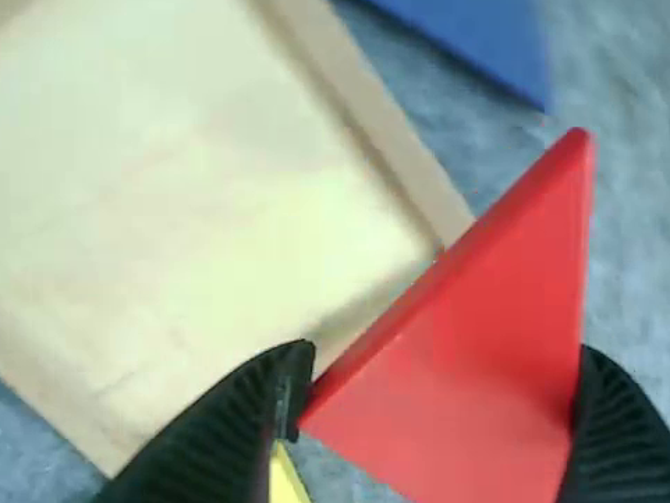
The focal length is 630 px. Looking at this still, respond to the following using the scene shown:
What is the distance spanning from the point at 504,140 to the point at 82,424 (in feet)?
0.443

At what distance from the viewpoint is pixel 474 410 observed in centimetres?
10.6

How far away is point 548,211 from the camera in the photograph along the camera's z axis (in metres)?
0.088

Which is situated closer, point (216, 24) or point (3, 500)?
point (216, 24)

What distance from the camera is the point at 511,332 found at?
0.098 meters

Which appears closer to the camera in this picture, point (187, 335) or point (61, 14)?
point (61, 14)

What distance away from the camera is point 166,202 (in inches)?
6.26

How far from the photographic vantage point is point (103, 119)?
154mm

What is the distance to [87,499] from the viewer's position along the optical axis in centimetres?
19.2

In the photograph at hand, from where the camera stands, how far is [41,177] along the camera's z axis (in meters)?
0.158

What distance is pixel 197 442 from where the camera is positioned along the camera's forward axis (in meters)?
0.094

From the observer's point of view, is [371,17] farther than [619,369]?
Yes

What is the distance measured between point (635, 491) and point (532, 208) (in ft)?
0.133

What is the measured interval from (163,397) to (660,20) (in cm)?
16.1

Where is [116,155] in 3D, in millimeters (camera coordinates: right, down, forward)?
(-52, -23, 155)

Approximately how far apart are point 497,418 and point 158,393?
0.104 metres

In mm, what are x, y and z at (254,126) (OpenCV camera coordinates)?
(-19, -30, 152)

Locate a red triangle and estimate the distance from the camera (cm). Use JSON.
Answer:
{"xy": [478, 365], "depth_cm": 10.2}
